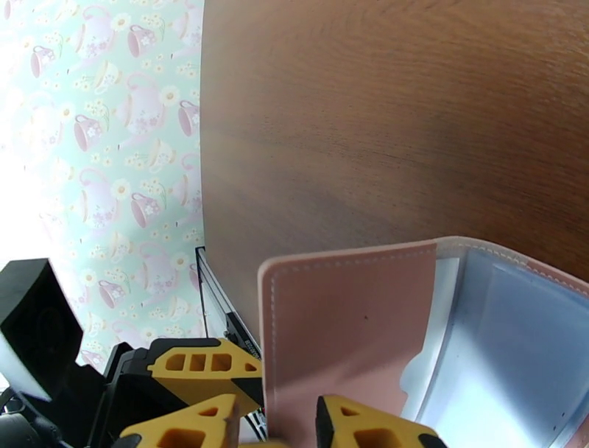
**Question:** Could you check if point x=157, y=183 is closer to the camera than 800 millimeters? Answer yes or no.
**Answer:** yes

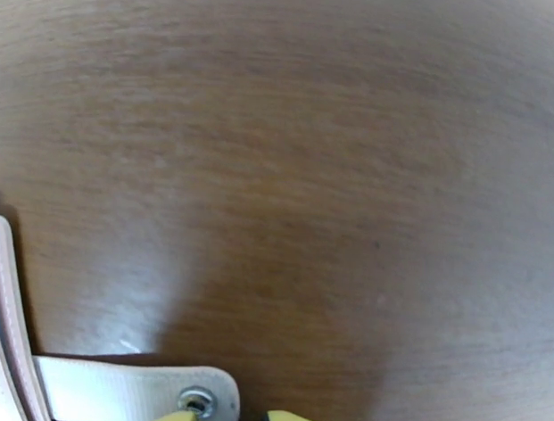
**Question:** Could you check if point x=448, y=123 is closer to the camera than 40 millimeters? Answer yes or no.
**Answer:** no

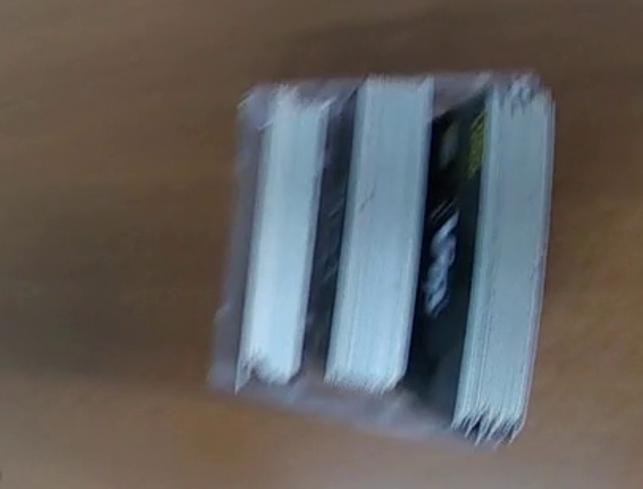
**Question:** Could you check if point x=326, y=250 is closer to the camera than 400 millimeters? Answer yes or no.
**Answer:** yes

